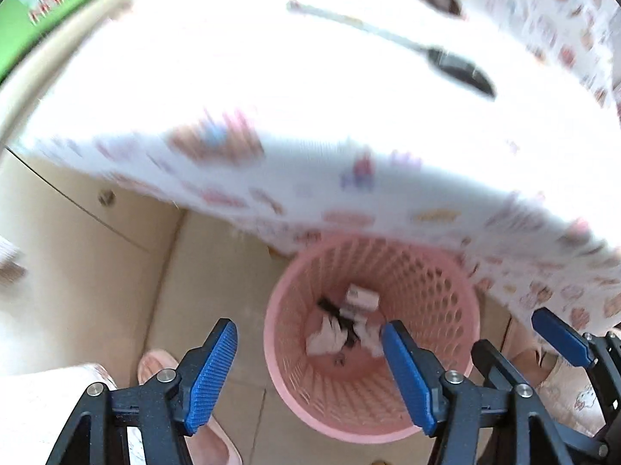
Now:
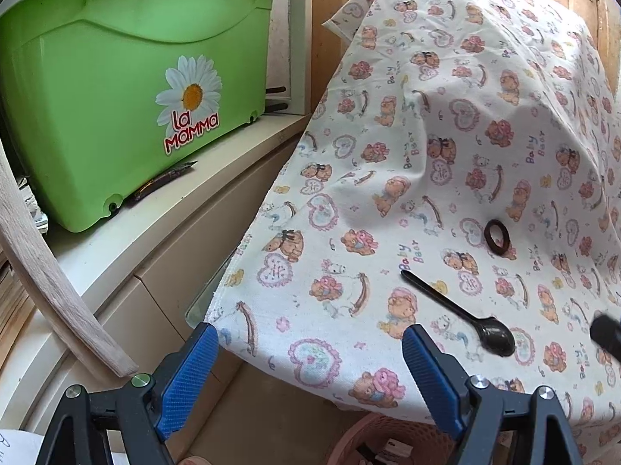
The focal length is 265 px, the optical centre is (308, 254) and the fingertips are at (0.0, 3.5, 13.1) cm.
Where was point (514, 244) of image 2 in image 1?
[467, 13]
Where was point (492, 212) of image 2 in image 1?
out of view
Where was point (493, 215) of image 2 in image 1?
out of view
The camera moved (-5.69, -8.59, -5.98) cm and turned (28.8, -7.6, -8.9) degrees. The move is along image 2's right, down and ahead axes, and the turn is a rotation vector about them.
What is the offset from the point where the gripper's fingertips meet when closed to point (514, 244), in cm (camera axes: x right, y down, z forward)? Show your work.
Match in image 1: (467, 13)
Lens distortion: too large to triangulate
Estimated depth: about 22.9 cm
Right of the camera: about 22.9 cm
Down from the camera: about -1.1 cm
From the fingertips = (right, down, depth) - fingertips = (22.9, -1.1, 22.9) - (0.0, 3.5, 13.1) = (22.9, -4.6, 9.8) cm
Between the fingers? no
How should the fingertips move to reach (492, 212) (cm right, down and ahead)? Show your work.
Match in image 1: out of view, so can't triangulate
Estimated depth: about 23.6 cm
Right of the camera: about 20.1 cm
Down from the camera: about -4.6 cm
From the fingertips = (right, down, depth) - fingertips = (20.1, -4.6, 23.6) - (0.0, 3.5, 13.1) = (20.1, -8.1, 10.5) cm
Between the fingers? no
